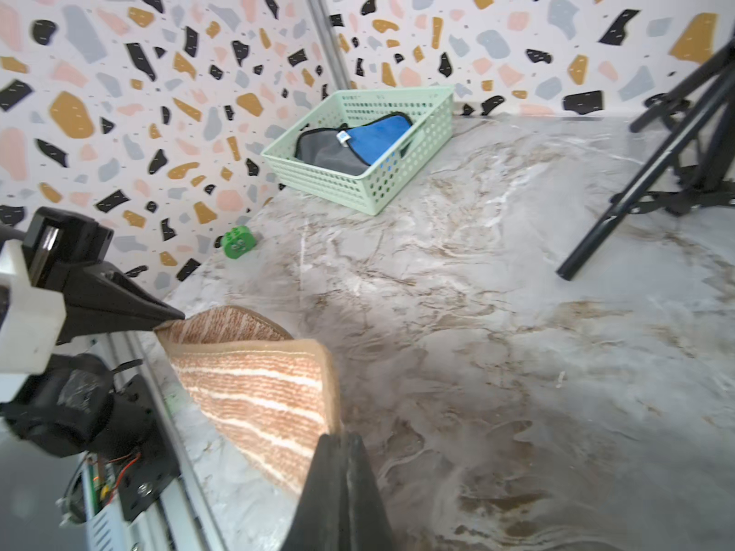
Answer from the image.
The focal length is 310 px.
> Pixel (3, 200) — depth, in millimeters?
442mm
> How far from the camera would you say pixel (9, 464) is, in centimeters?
43.7cm
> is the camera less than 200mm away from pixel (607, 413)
no
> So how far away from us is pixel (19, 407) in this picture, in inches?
10.7in
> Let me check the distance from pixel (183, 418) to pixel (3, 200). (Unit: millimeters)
446mm
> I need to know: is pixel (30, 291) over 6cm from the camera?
yes
